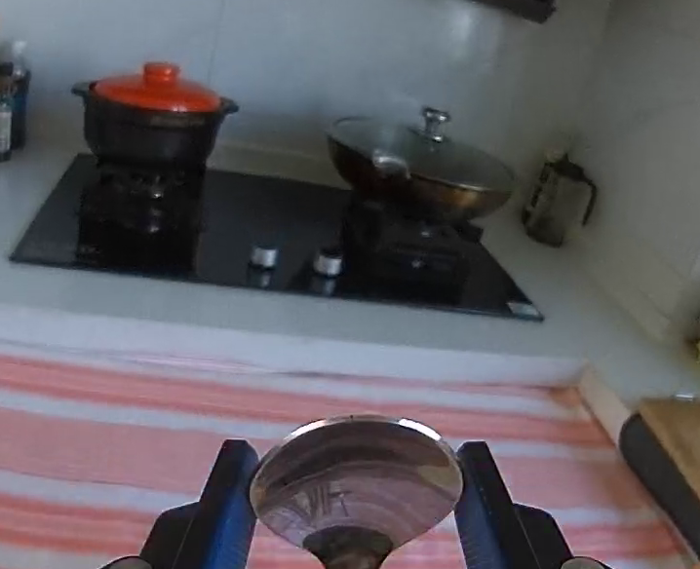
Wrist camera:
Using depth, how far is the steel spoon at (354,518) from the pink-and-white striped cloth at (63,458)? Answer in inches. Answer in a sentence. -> The direct distance between the steel spoon at (354,518) and the pink-and-white striped cloth at (63,458) works out to 19.4 inches.
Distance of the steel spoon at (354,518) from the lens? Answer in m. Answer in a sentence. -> Measured from the camera, the steel spoon at (354,518) is 0.100 metres away.
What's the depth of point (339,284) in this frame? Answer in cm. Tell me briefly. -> Point (339,284) has a depth from the camera of 82.1 centimetres.
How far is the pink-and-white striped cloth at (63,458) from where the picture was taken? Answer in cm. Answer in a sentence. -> From where the picture was taken, the pink-and-white striped cloth at (63,458) is about 49.8 centimetres away.
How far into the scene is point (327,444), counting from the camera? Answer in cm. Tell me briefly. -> Point (327,444) appears at a camera distance of 10.3 centimetres.
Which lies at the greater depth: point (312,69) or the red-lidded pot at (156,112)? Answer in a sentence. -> Comparing how far point (312,69) and the red-lidded pot at (156,112) are from the camera, the farther is point (312,69).
